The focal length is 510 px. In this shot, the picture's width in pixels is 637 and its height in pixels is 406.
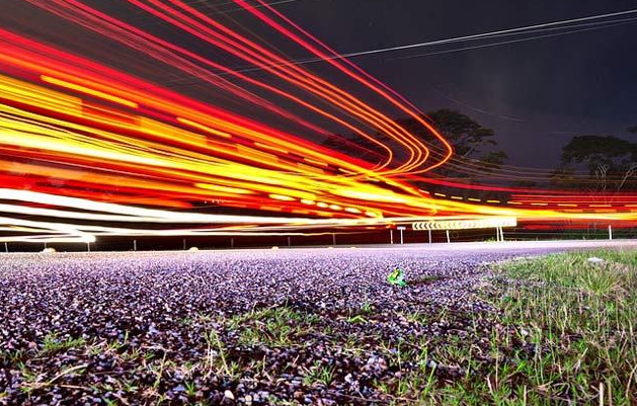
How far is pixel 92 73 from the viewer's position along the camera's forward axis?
13382 millimetres

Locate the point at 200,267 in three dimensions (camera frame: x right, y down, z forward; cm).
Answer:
(-216, 118, 934)

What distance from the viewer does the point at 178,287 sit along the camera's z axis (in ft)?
21.6

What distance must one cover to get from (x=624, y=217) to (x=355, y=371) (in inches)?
1242

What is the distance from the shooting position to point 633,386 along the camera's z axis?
304 centimetres

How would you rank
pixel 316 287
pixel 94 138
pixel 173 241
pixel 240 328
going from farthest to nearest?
1. pixel 173 241
2. pixel 94 138
3. pixel 316 287
4. pixel 240 328

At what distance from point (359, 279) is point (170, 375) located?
448cm

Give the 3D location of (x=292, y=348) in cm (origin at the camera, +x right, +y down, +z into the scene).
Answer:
(-19, 107, 376)

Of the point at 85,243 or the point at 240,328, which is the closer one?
the point at 240,328

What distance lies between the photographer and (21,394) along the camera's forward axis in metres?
2.84

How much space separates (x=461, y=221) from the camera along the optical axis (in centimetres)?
2729

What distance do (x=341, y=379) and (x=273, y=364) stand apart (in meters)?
0.51

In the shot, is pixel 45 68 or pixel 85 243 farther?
pixel 85 243

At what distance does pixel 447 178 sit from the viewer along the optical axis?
36959mm

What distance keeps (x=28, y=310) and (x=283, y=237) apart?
20.1 meters

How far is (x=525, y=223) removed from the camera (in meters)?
32.4

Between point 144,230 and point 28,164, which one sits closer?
point 28,164

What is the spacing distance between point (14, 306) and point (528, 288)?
19.4 ft

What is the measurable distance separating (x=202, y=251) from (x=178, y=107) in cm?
461

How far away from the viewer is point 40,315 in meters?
4.72

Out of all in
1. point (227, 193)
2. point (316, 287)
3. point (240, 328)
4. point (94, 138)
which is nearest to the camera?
point (240, 328)

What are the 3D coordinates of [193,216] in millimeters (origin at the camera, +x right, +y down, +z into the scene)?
(-4759, 499, 19543)

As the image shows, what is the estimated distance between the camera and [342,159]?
24226 millimetres
